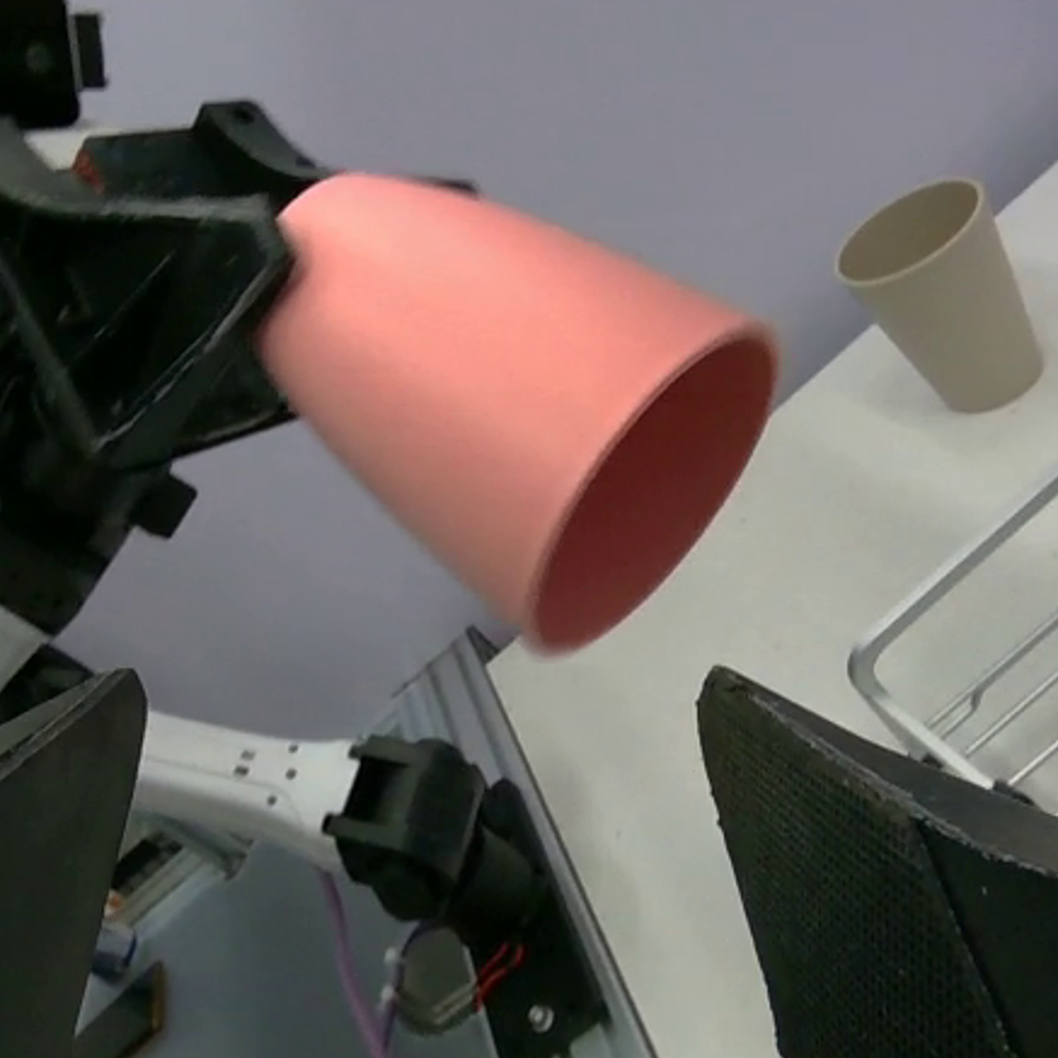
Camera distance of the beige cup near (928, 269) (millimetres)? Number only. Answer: 530
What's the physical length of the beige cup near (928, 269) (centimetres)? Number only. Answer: 14.0
